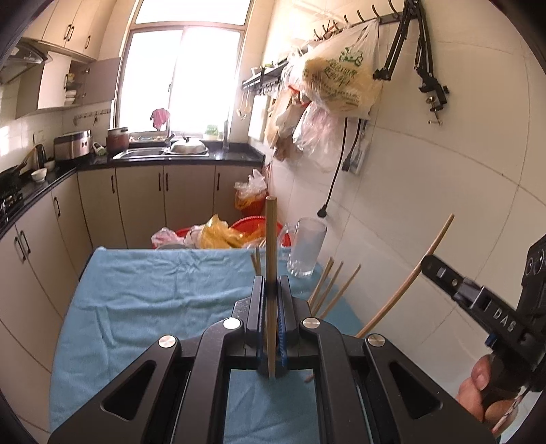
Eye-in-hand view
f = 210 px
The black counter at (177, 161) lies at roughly 126.0cm from the camera.
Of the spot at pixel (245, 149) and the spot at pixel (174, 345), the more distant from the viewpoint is the spot at pixel (245, 149).
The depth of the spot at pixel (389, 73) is 37.8cm.
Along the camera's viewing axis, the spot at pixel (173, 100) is 150.6cm out.
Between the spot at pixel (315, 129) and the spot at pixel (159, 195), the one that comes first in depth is the spot at pixel (315, 129).
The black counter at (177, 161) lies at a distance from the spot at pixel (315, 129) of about 98.8cm.
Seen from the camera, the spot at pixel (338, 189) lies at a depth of 71.8cm.
